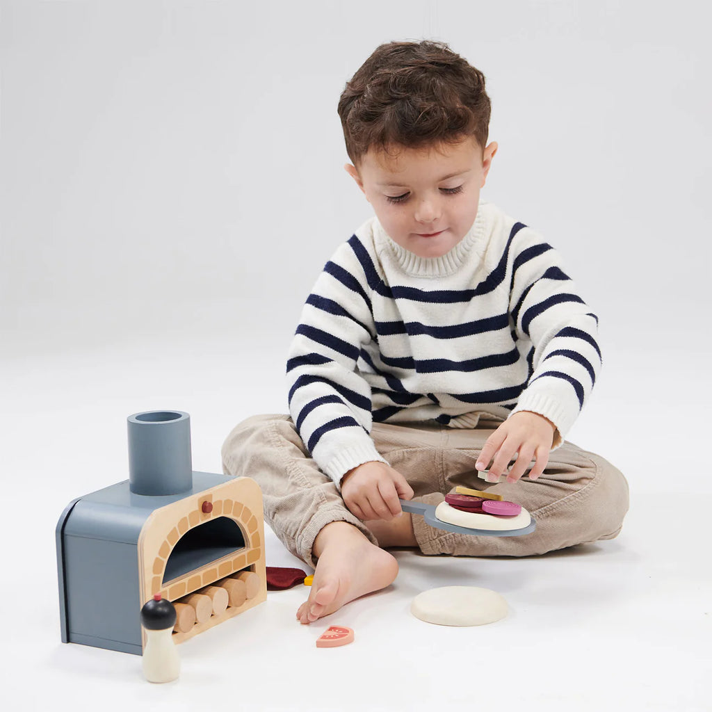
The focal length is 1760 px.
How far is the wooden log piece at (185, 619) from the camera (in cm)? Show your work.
Endpoints: (184, 603), (184, 633)
Real span ≈ 2.6 cm
Span in the image = 633 − 603 = 30 px
Depth = focal length × real span / span in the image = 1760 × 2.6 / 30 = 152.5 cm
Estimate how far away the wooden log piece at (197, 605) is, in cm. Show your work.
Endpoints: (188, 595), (206, 622)
Real span ≈ 2.7 cm
Span in the image = √((206 − 188)² + (622 − 595)²) = 32 px
Depth = focal length × real span / span in the image = 1760 × 2.7 / 32 = 148.5 cm
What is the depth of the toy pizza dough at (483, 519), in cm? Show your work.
Endpoints: (435, 513), (530, 520)
Real span ≈ 8.7 cm
Span in the image = √((530 − 435)² + (520 − 513)²) = 95 px
Depth = focal length × real span / span in the image = 1760 × 8.7 / 95 = 161.2 cm
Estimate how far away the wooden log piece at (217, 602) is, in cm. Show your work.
Endpoints: (208, 586), (224, 612)
Real span ≈ 2.7 cm
Span in the image = √((224 − 208)² + (612 − 586)²) = 31 px
Depth = focal length × real span / span in the image = 1760 × 2.7 / 31 = 153.3 cm
